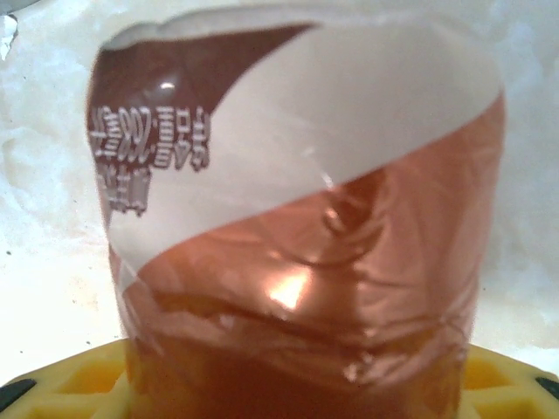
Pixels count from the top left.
Input: Need depth of the point at x=110, y=243 from the camera. [cm] Reply in plain English.
Output: 15.1 cm from the camera.
Input: Guess how far the point at x=385, y=175 is from the lens. [cm] Reply in plain English.
Output: Around 12.7 cm.
Input: Is it more than 27 cm from the camera to the point at x=461, y=331?
Output: No.
Input: distance from camera to the point at x=113, y=88 in cm? Reply in plain English.
Output: Around 14.8 cm.
